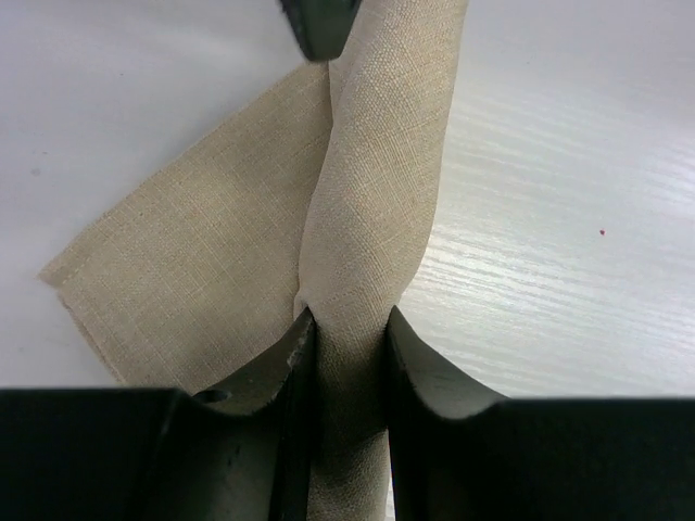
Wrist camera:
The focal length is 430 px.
more remote of the point at [616, 466] and the roll located at [376, 162]: the roll located at [376, 162]
point-to-point distance the point at [432, 323]–the roll located at [376, 162]: 69 mm
range to the point at [432, 323]: 166 mm
farther from camera (the point at [408, 140] vs the point at [143, 89]): the point at [143, 89]
distant one of the point at [514, 128], the point at [420, 162]: the point at [514, 128]
depth reading for the point at [378, 301]: 127 mm
